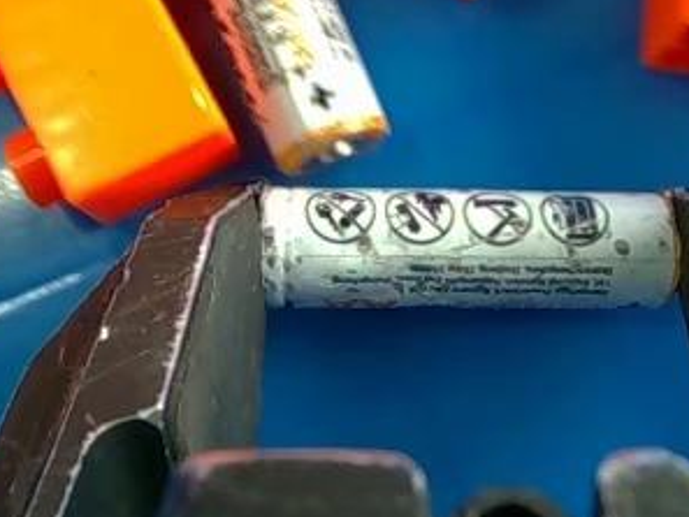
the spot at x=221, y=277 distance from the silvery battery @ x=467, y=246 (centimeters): 3.0
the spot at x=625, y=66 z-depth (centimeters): 11.7
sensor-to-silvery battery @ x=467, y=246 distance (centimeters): 10.3
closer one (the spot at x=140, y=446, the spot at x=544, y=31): spot at x=140, y=446
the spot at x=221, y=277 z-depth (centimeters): 8.8
